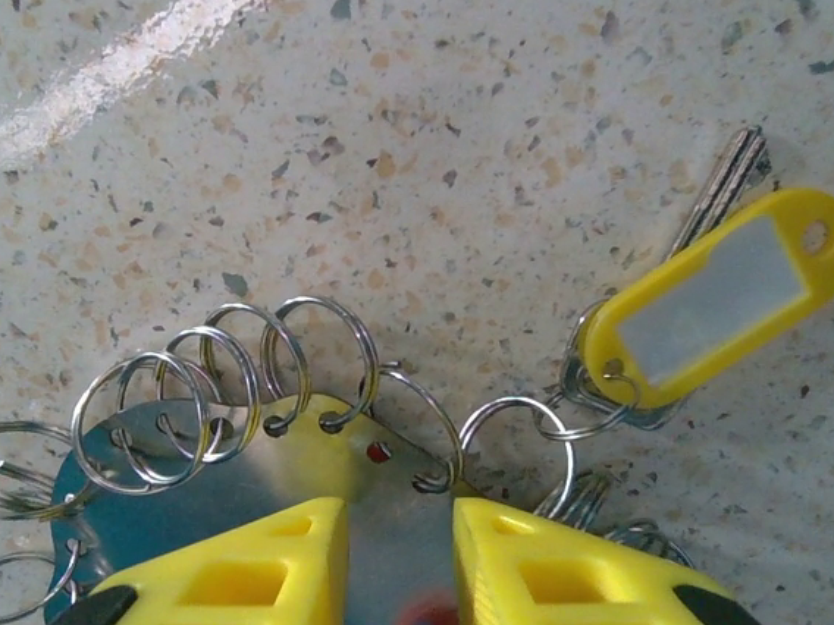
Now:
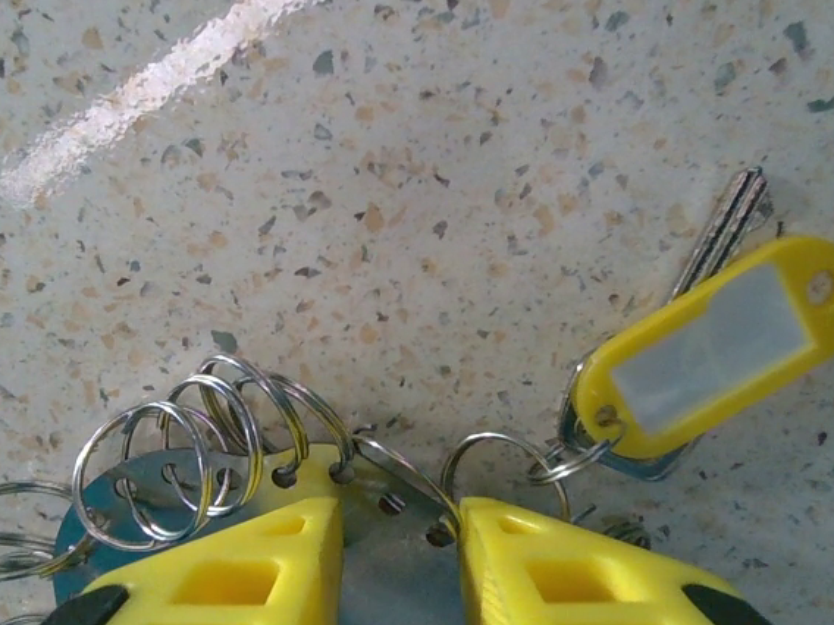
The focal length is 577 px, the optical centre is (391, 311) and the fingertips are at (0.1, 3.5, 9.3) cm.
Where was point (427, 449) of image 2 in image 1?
[429, 394]
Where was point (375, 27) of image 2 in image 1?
out of view
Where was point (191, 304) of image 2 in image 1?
[203, 246]
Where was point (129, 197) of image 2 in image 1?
[144, 137]
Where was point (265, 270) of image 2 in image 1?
[277, 214]
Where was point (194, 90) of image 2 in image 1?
[212, 31]
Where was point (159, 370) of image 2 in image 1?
[169, 311]
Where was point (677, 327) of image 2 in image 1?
[679, 281]
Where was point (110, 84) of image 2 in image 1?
[127, 22]
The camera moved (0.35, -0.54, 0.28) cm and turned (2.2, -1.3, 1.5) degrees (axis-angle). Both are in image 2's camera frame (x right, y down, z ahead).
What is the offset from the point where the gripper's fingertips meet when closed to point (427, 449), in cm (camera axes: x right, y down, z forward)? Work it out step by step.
Match in image 1: (429, 394)
Lens distortion: small
Without the rotation = (429, 394) rotated by (-2.2, 1.3, -1.5) degrees = (445, 416)
Parallax in y = 416 - 449 = -33 px
Pixels from centre = 416 - 311 = 105 px
Depth = (focal length · move down - pixels from centre · move ahead) / parallax = (577 · (-0.54) - 105 · 0.28) / (-33) = (-311.58 - 29.4) / (-33) = -340.98 / (-33) = 10.3 cm
Right of the camera = (x - centre x) · depth / focal length = (427 - 391) · 10.3 / 577 = 0.6 cm
Down from the camera = (y - centre y) · depth / focal length = (449 - 311) · 10.3 / 577 = 2.5 cm
From the fingertips = (right, down, depth) - fingertips = (0.6, 2.5, 10.3) - (0.1, 3.5, 9.3) = (0.5, -1.0, 1.0) cm
Between the fingers? maybe
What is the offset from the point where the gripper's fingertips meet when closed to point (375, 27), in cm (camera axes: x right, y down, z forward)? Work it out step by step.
Match in image 1: out of view, so can't triangulate
Depth ≈ 8.6 cm
Right of the camera = (x - centre x) · depth / focal length = (375 - 391) · 8.6 / 577 = -0.2 cm
Down from the camera = (y - centre y) · depth / focal length = (27 - 311) · 8.6 / 577 = -4.2 cm
From the fingertips = (right, down, depth) - fingertips = (-0.2, -4.2, 8.6) - (0.1, 3.5, 9.3) = (-0.3, -7.7, -0.7) cm
Between the fingers? no
